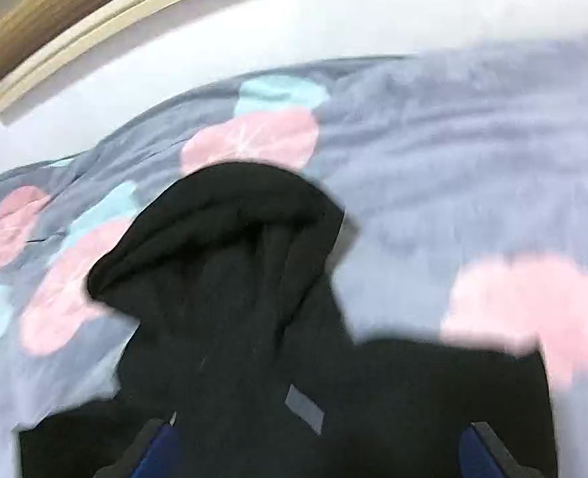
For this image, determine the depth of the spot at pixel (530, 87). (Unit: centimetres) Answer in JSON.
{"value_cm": 45.8}
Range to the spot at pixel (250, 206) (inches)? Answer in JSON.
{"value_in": 15.6}
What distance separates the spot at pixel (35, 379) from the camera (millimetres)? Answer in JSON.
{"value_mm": 451}
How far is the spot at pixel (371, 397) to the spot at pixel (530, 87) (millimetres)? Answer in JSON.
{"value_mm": 449}
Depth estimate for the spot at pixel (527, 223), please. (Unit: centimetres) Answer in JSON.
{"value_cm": 36.1}
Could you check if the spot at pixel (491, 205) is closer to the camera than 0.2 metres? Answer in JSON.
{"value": false}
